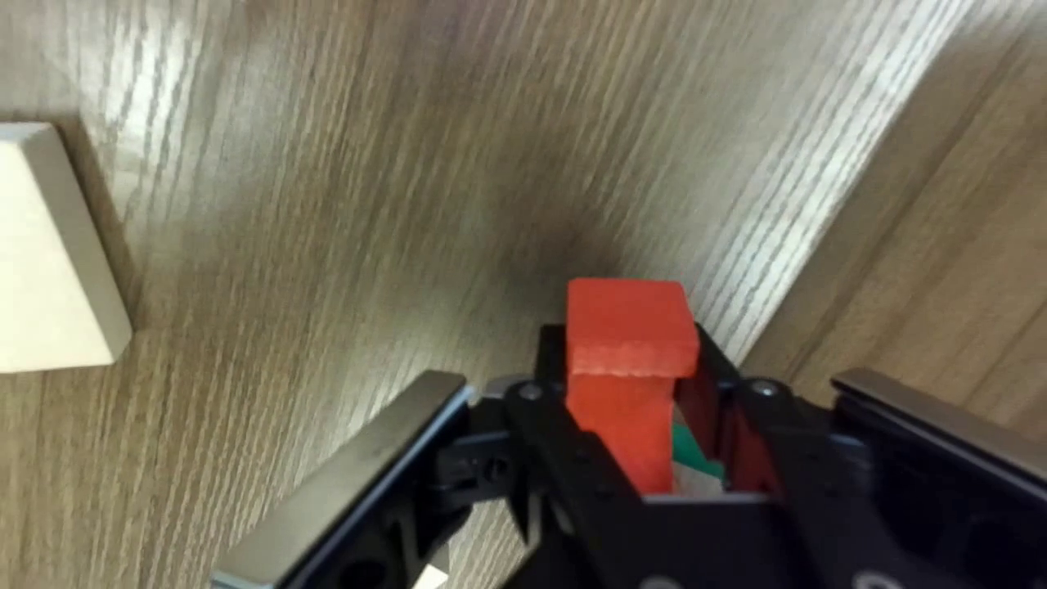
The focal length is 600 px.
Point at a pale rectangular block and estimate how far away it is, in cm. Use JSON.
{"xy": [63, 313], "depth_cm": 14.9}
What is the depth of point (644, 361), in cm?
14.4
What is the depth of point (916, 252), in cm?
19.4
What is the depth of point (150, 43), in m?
0.136
